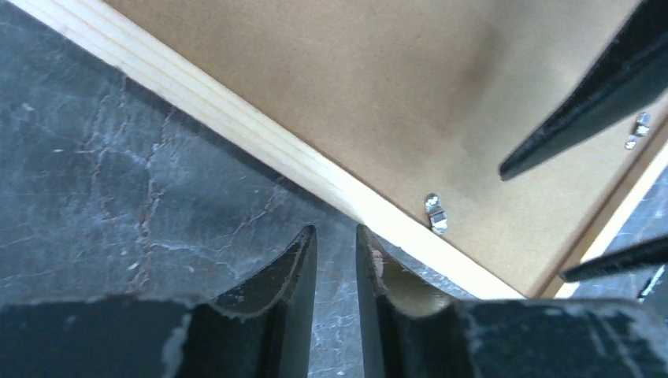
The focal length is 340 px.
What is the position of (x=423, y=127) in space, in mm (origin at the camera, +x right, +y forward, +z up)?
(38, 154, 28)

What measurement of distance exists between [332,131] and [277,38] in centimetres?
4.0

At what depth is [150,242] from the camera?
0.137 meters

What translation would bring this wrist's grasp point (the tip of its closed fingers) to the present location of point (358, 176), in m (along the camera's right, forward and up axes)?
(0.010, 0.001, 0.024)

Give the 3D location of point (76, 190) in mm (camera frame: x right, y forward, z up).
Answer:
(-96, 123, 0)

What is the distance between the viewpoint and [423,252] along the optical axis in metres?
0.169

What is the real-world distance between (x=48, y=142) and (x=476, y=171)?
0.179 meters

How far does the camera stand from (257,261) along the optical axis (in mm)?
156

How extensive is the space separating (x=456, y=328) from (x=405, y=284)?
0.052 m

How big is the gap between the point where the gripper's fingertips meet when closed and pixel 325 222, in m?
0.014

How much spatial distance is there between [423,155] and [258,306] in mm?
113

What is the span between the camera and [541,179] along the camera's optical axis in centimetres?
18.9

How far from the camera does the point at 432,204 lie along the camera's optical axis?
16.8cm

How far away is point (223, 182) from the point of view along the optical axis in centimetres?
14.1

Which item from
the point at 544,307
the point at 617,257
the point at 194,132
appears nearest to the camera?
the point at 544,307

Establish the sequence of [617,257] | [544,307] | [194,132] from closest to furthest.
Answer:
[544,307] < [617,257] < [194,132]

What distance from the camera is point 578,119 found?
116 mm

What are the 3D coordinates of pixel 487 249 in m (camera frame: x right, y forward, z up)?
(0.083, 0.191, -0.033)

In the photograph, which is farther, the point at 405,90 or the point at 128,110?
the point at 405,90

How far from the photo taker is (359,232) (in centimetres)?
13.2

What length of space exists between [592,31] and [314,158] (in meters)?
0.159

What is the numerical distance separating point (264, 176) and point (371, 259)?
0.067 m

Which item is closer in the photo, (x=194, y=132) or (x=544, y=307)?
(x=544, y=307)

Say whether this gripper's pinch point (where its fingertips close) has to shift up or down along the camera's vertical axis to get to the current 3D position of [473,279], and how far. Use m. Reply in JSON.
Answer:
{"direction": "down", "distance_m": 0.030}

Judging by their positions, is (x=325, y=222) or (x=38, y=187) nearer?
(x=38, y=187)

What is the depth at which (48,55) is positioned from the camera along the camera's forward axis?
11.0cm

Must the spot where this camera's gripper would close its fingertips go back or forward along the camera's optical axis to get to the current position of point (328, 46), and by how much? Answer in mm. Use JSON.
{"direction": "back", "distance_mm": 20}
